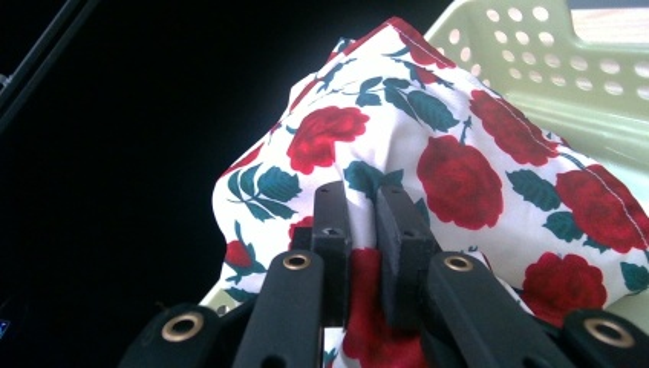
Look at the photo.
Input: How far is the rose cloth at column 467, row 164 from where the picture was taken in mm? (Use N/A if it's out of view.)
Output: 121
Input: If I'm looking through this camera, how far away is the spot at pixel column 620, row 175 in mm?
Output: 178
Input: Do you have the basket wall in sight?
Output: yes
